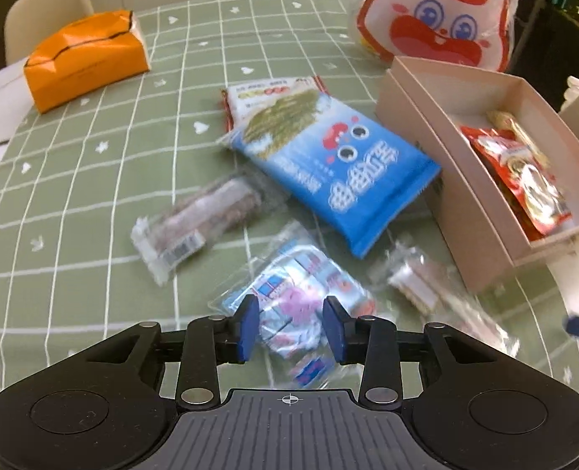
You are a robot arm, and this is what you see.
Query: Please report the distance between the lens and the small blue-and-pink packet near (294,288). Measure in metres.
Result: 0.175 metres
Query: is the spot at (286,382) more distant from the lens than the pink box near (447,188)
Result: nope
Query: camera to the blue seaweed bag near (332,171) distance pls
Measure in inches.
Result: 8.0 inches
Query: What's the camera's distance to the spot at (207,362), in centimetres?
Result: 7.4 centimetres
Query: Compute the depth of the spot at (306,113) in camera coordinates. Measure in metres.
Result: 0.226 metres
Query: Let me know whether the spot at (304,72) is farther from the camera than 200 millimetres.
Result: yep
